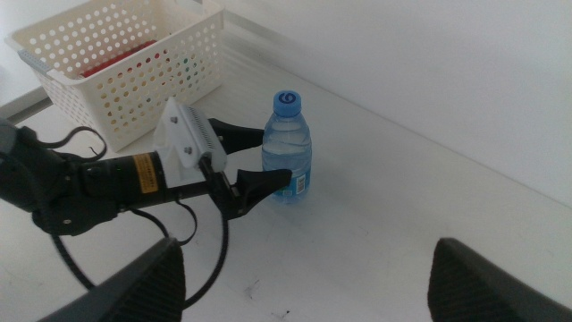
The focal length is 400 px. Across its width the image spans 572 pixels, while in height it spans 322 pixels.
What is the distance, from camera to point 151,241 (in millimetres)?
528

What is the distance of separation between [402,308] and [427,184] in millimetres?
203

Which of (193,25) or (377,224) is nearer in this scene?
(377,224)

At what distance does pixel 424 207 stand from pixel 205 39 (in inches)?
16.42

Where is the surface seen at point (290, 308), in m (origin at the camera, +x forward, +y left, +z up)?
(0.473, -0.006, -0.171)

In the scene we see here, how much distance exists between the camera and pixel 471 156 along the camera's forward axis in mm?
615

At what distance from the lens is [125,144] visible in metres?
0.626

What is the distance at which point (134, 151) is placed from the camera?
2.060 ft

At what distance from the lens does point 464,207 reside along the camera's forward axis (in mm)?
578

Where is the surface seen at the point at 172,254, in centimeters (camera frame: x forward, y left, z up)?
(10.6, 3.0, -2.4)

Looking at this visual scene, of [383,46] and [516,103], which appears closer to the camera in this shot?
[516,103]

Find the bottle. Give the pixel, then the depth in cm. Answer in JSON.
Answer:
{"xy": [288, 147], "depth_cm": 47.3}

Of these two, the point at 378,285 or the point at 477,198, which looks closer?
the point at 378,285

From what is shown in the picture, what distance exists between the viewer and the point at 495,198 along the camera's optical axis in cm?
59.0

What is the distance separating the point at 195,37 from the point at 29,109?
1.084 feet

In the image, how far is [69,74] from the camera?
0.665 m

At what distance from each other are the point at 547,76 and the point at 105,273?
57.9 cm

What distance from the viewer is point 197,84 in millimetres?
682
